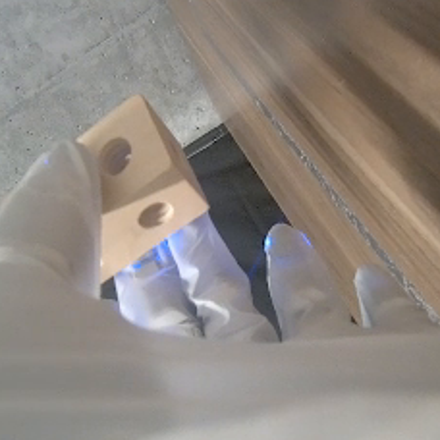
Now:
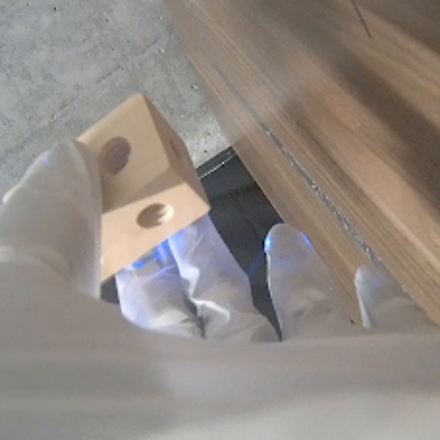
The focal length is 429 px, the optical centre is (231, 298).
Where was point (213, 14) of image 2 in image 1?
out of view
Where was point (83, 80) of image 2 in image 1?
[71, 49]
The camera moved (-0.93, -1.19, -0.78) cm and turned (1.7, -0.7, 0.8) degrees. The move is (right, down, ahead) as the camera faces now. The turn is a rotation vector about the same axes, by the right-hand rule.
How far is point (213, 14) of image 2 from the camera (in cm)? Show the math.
In image 1: out of view, so can't triangulate
Depth ≈ 41.7 cm
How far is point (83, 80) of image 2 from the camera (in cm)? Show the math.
In image 1: (71, 49)
Lens distortion: small, but non-square pixels can throw off triangulation
Depth ≈ 74.6 cm
